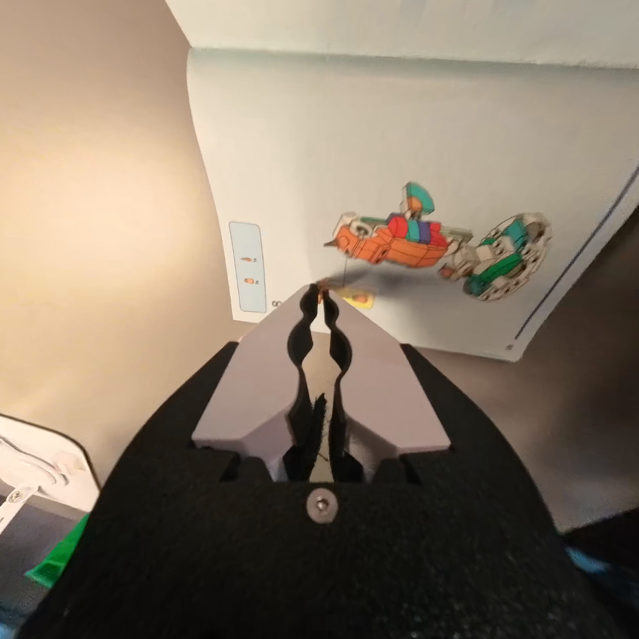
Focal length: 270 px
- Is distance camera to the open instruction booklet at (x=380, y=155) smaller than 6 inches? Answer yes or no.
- Yes
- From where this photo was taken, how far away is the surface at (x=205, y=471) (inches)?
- 2.3 inches
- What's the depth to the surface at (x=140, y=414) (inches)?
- 10.2 inches
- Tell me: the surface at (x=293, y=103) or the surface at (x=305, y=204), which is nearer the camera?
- The surface at (x=293, y=103)
